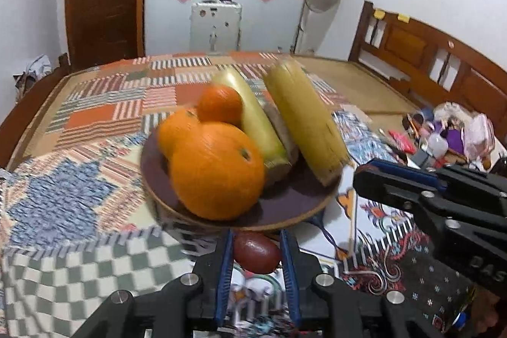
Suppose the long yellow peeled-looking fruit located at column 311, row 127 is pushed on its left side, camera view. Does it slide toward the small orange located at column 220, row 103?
no

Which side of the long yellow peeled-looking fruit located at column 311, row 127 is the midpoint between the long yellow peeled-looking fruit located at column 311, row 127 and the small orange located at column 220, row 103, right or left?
left

